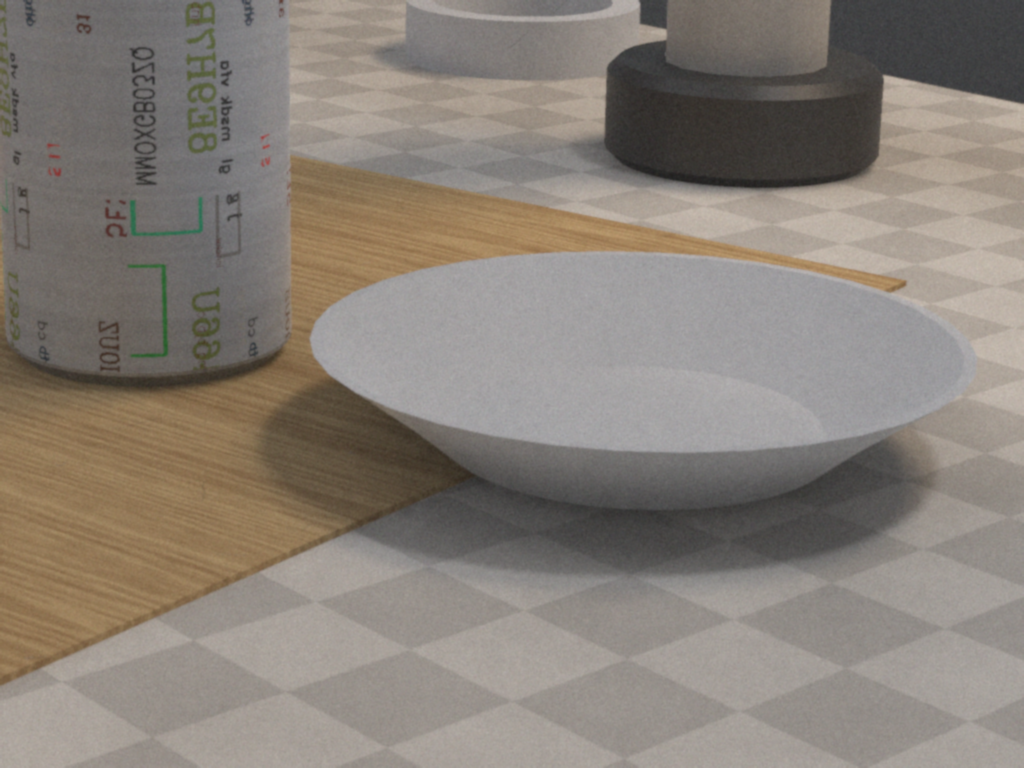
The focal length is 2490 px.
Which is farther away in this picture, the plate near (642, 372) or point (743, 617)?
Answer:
plate near (642, 372)
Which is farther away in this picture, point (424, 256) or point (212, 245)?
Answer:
point (424, 256)
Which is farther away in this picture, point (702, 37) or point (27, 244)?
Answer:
point (702, 37)
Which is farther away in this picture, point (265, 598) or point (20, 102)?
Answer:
point (20, 102)
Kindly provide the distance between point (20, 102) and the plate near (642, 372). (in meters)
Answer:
0.168
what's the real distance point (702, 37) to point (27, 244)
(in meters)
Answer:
0.308
